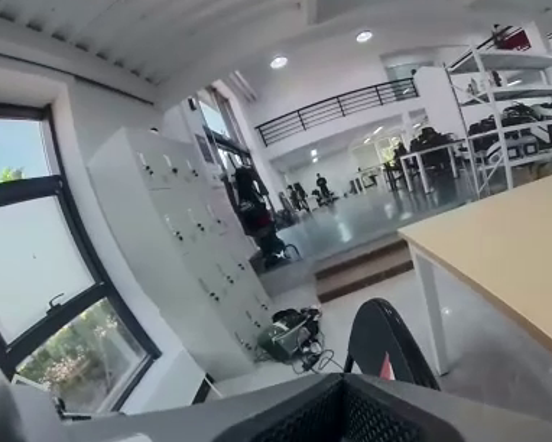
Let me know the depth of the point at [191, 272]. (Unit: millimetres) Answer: Somewhere near 1427 millimetres.
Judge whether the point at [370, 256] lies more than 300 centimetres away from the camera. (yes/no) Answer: No.
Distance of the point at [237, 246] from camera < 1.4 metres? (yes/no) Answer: No.
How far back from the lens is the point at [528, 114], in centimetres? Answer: 134.4 centimetres.
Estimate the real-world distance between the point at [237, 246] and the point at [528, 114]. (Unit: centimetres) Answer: I get 346.2 centimetres.
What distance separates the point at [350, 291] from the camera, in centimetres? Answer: That's 184.8 centimetres.
